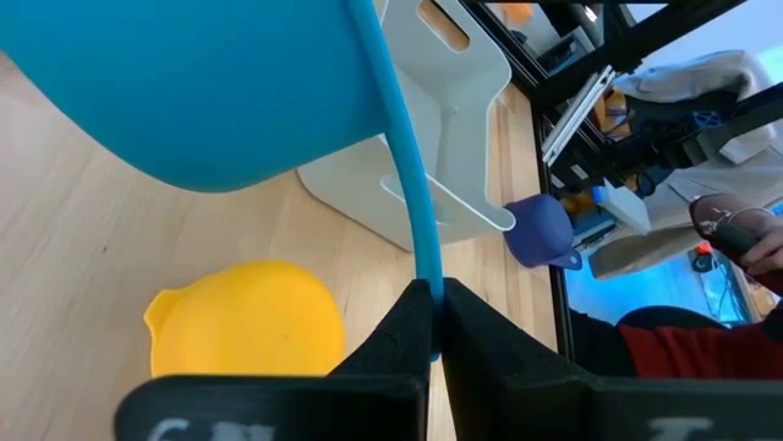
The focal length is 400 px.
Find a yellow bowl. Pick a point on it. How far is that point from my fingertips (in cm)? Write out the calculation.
Where the fingertips would meet: pixel (431, 293), depth ≈ 11.0 cm
Yellow bowl: pixel (251, 324), depth ≈ 16.2 cm
Forward = object depth - fingertip depth = 16.2 - 11.0 = 5.2 cm
Right of the fingertips ≈ -6.9 cm
Down from the fingertips ≈ 2.2 cm
Distance = √(forward² + right² + down²) = √(5.2² + (-6.9)² + 2.2²) = 8.9 cm
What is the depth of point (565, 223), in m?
0.413
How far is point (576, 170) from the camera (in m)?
0.713
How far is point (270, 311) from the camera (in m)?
0.169
